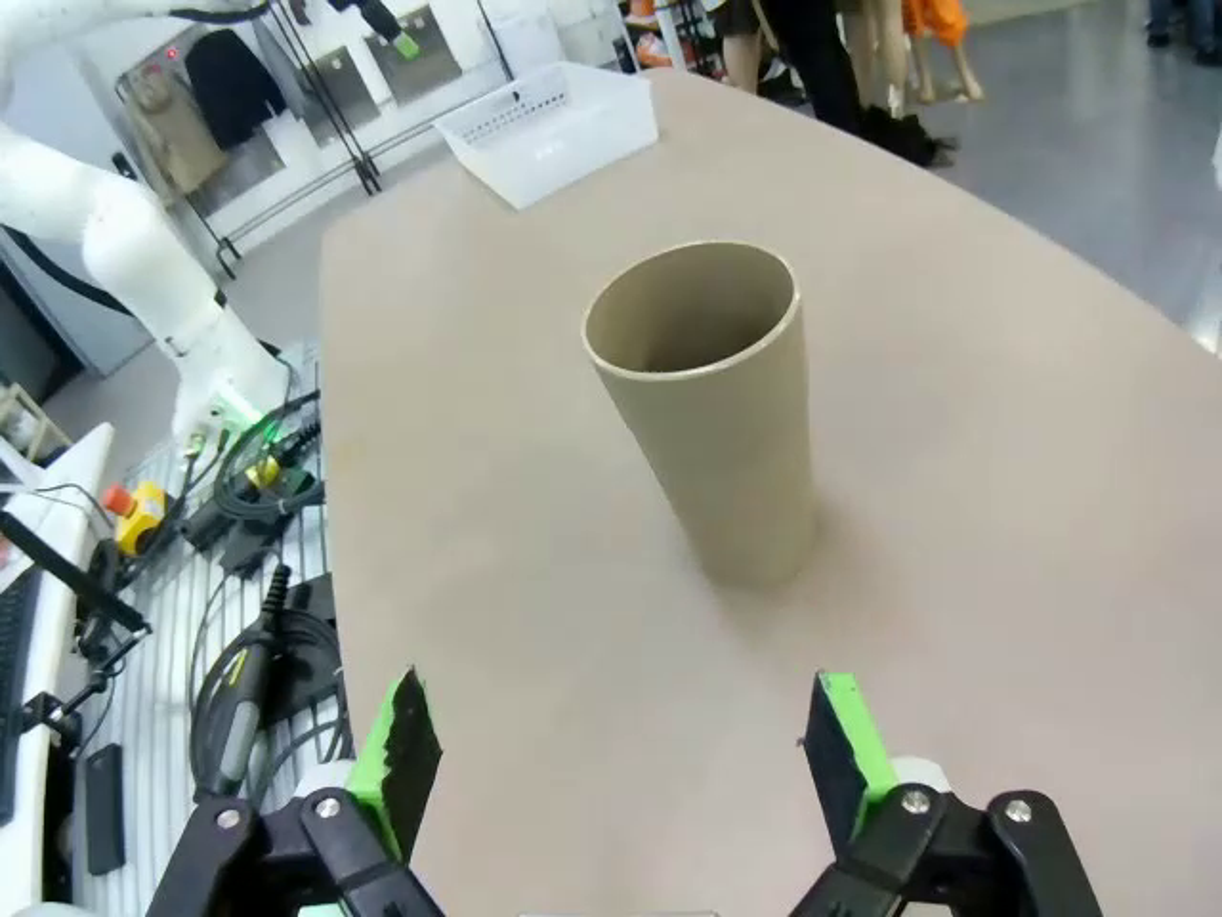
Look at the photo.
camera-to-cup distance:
245 millimeters
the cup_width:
72 millimeters
